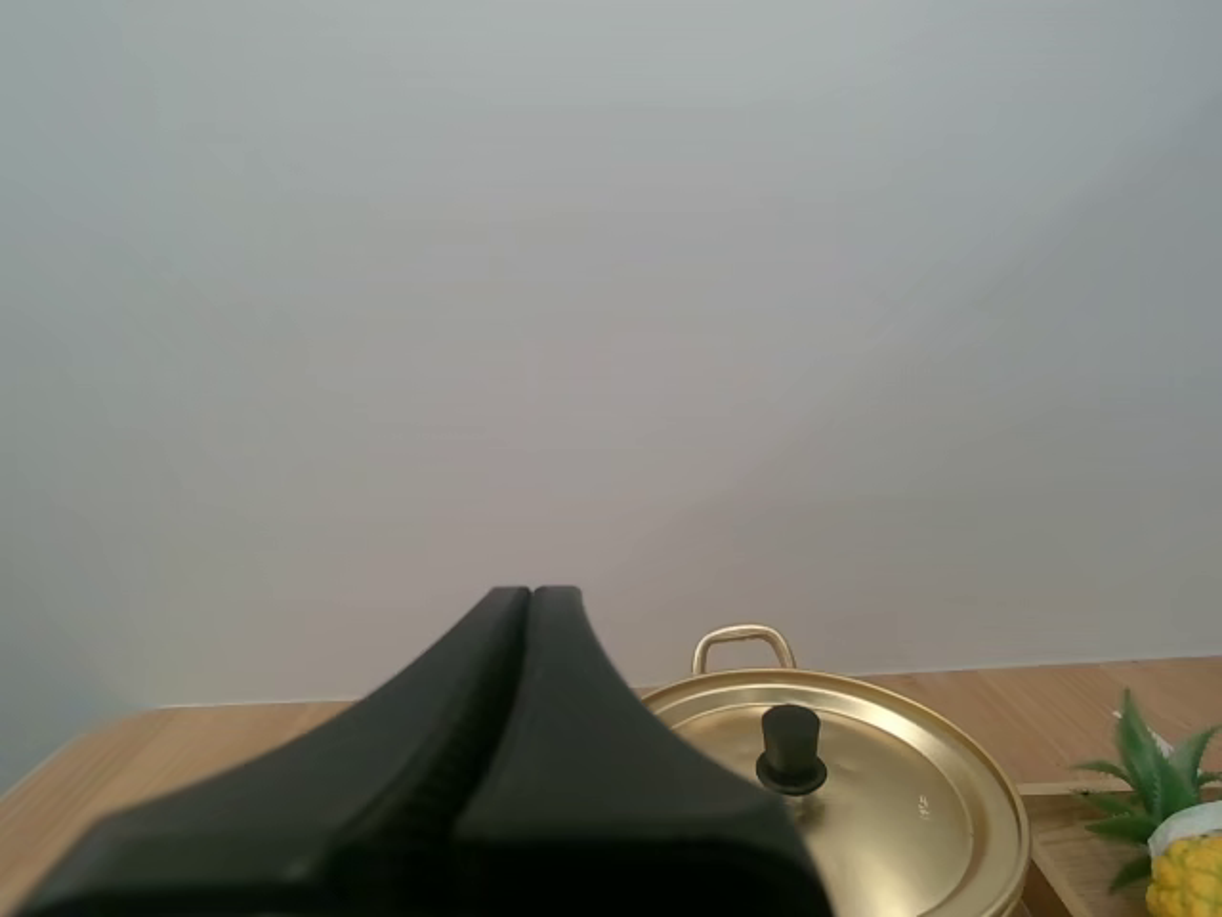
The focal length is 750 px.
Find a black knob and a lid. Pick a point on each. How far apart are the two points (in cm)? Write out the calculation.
Black knob: at (791, 768), depth ~ 28.9 cm
Lid: at (909, 820), depth ~ 27.4 cm
Difference in the image plane ~ 4.3 cm
Depth difference = 28.9 - 27.4 = 1.5 cm
Distance = sqrt(difference in the image plane**2 + depth difference**2) = sqrt(4.3**2 + 1.5**2) = 4.6 cm
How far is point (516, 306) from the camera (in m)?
0.45
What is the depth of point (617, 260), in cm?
44.2
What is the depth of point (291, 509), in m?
0.48
